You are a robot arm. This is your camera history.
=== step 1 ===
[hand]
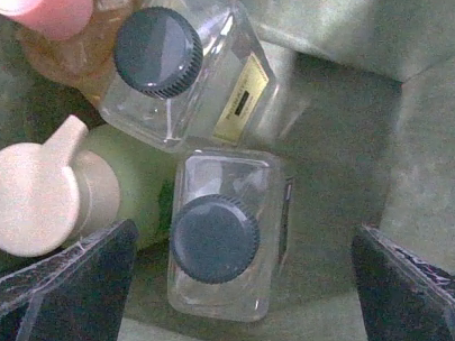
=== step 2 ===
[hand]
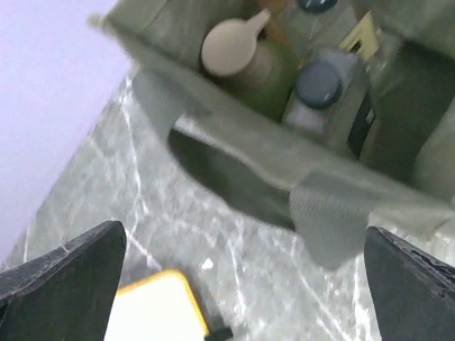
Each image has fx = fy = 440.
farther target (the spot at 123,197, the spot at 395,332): The spot at 123,197.
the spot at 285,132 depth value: 30.6 cm.
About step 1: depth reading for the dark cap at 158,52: 18.0 cm.
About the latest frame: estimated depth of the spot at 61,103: 58.8 cm.
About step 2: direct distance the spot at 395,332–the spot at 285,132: 20.2 cm.
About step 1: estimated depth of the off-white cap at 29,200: 18.7 cm.
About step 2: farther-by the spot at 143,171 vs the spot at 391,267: 47.6 cm.
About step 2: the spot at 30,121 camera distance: 57.1 cm.
